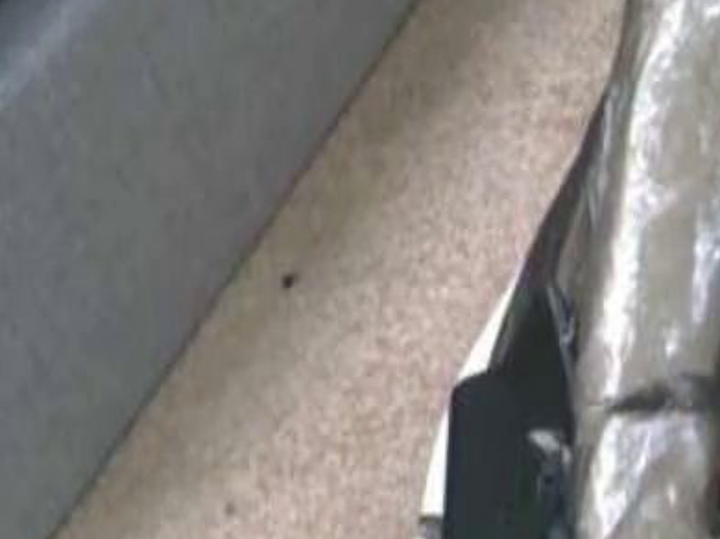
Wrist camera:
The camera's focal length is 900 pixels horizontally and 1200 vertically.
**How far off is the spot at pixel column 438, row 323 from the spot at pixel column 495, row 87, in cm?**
approximately 14.0 centimeters

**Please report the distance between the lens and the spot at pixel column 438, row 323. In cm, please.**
approximately 48.9 centimeters

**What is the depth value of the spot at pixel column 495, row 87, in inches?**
approximately 22.4 inches

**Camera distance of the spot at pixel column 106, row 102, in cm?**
approximately 44.2 centimeters

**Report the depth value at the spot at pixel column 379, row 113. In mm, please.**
approximately 587 millimeters

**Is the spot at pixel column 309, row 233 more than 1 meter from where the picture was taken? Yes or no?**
no

